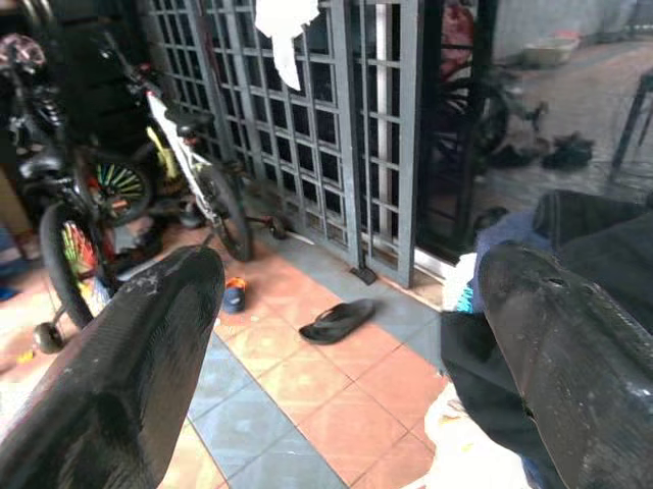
<question>What's the physical length of the dark sandal? Report lengths in mm.</question>
<answer>234 millimetres</answer>
<question>Can I get the width of the dark sandal? Report lengths in mm.</question>
<answer>94 millimetres</answer>
<question>Depth estimate for the white cloth, please. Report lengths in mm.</question>
<answer>1159 millimetres</answer>
<question>What's the distance to the metal grille gate from the camera position? Report lengths in mm.</question>
<answer>1197 millimetres</answer>
<question>From the camera, how far is the dark sandal? Report lengths in mm.</question>
<answer>1214 millimetres</answer>
